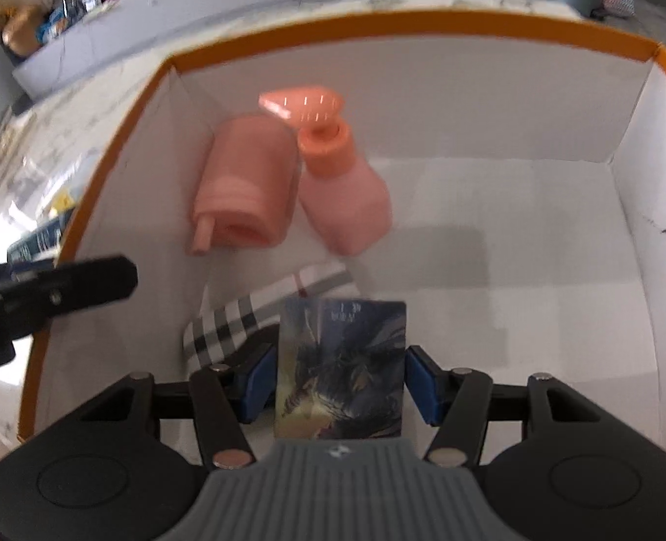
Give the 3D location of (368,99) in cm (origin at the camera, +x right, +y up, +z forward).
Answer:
(2.1, 10.2, 20.3)

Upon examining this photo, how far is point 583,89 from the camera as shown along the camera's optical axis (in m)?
0.163

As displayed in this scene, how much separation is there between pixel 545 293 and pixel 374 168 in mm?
133

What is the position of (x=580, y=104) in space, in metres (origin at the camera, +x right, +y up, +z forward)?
(0.153, 0.104, 0.173)

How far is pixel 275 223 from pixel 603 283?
198mm

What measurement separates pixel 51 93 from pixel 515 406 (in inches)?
105.96

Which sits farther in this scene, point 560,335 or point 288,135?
point 288,135

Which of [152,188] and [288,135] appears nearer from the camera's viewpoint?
[152,188]

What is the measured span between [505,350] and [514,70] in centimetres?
15.5

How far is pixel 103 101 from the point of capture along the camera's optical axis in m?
0.402

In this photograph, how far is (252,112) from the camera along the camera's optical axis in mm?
215

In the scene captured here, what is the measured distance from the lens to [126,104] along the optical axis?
1.228ft

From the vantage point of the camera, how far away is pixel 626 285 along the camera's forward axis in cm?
16.5

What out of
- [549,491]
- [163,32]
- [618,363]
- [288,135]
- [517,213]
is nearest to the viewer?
[549,491]

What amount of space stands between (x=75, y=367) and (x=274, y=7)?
164.9 cm

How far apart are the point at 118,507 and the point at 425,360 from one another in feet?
0.337

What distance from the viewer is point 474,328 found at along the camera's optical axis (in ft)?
0.587

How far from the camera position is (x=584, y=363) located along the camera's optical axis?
15.6cm

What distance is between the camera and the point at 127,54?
1468 millimetres

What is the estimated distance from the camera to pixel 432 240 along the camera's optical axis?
205mm

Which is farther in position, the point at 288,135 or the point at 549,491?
the point at 288,135

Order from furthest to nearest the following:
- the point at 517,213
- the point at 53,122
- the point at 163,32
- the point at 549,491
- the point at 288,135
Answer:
the point at 163,32
the point at 53,122
the point at 288,135
the point at 517,213
the point at 549,491

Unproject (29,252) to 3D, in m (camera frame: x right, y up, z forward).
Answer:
(-0.285, 0.015, 0.256)
